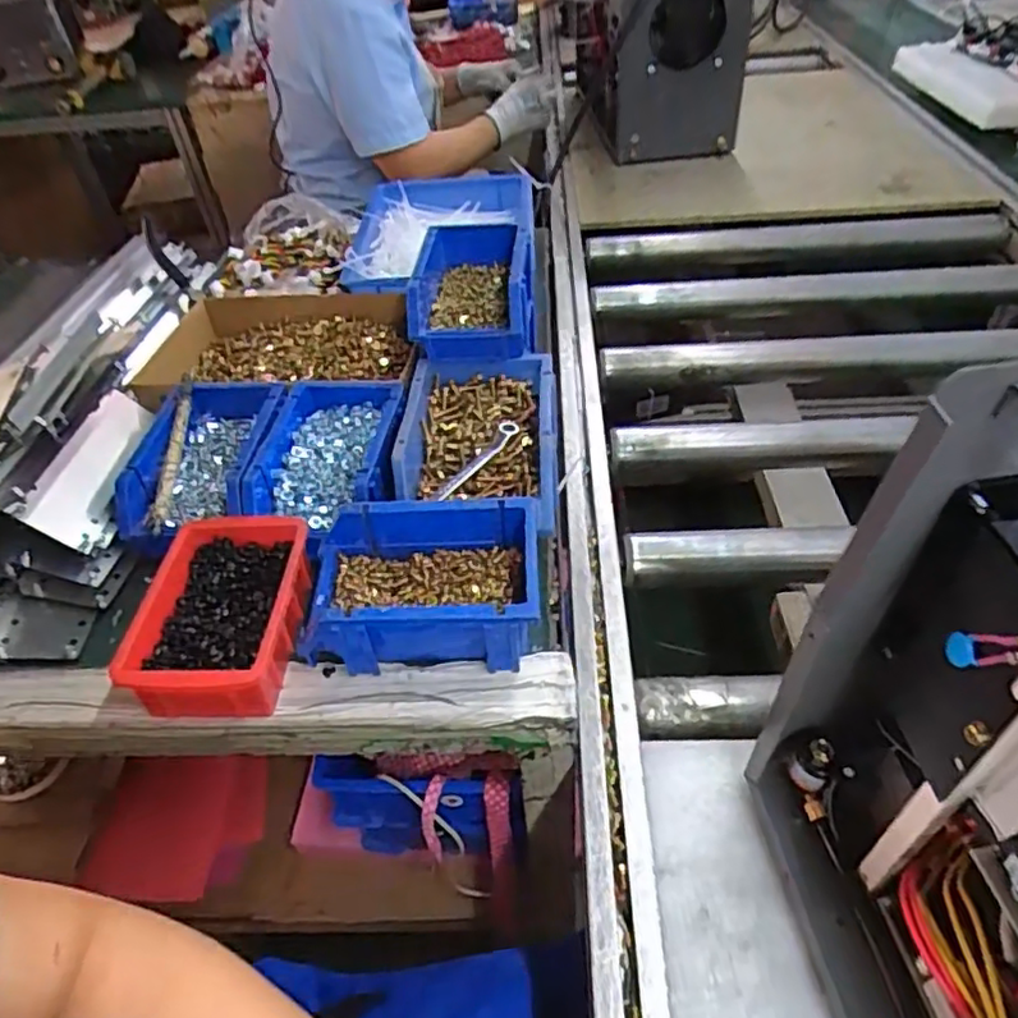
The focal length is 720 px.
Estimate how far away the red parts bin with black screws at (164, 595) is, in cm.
51.0
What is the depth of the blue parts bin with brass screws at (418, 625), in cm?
50.3
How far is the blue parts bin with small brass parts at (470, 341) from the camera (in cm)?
68.3
